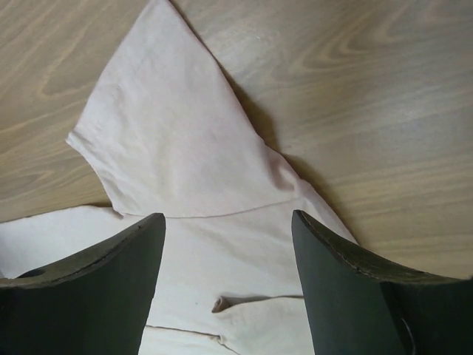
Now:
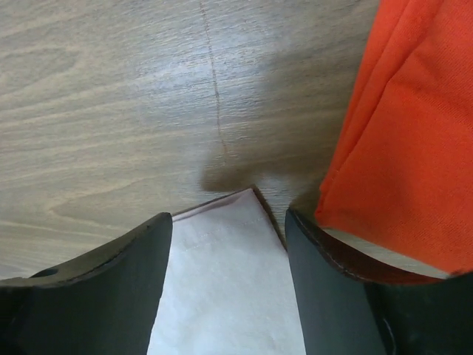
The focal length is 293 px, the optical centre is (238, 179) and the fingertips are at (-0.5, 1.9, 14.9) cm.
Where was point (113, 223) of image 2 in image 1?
[85, 81]
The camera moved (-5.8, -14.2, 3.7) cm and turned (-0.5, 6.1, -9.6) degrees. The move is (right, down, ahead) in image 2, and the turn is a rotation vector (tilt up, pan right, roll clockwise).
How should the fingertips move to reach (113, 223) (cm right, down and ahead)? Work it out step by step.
In image 1: (85, 81)
Lens distortion: small
Corrected for the turn = (85, 81) rotated by (0.5, -6.1, 9.6) degrees = (63, 44)
Disparity in y = 44 - 223 = -179 px
Pixels from centre = 44 - 179 = -135 px
Depth = (focal length * move down - pixels from centre * move ahead) / disparity = (293 * (-14.2) - (-135) * 3.7) / (-179) = (-4160.6 - (-499.5)) / (-179) = -3661.1 / (-179) = 20.5 cm
Right of the camera = (x - centre x) * depth / focal length = (113 - 238) * 20.5 / 293 = -8.7 cm
Down from the camera = (y - centre y) * depth / focal length = (223 - 179) * 20.5 / 293 = 3.1 cm
From the fingertips = (right, down, depth) - fingertips = (-8.7, 3.1, 20.5) - (-0.5, 1.9, 14.9) = (-8.2, 1.2, 5.6) cm
Would the fingertips close on that exact spot? no
